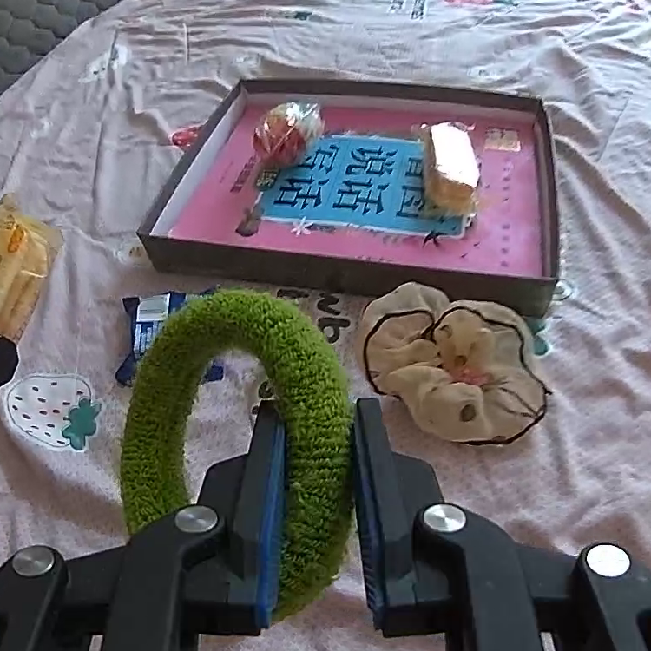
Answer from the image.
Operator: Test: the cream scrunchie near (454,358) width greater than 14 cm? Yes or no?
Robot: No.
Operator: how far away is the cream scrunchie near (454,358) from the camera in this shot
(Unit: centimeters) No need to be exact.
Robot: Looks like 29 cm.
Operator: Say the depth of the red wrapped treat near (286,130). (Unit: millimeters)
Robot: About 427 mm.
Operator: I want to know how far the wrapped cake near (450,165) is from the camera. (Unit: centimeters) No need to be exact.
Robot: Close to 40 cm.
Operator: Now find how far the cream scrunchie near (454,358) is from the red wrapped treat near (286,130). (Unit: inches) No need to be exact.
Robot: Roughly 9 in.
